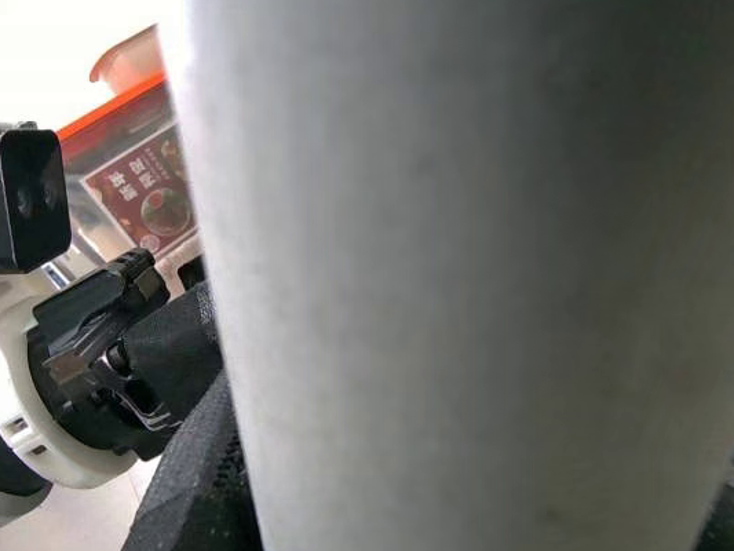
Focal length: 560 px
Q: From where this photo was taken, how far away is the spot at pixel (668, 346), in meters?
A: 0.05
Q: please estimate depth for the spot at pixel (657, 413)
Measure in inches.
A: 2
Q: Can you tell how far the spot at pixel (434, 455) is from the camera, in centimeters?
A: 5
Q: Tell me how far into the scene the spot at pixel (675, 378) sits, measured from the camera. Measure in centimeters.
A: 5
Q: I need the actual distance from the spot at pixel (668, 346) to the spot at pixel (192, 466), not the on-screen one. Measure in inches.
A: 2
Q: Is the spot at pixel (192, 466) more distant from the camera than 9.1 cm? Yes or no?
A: No
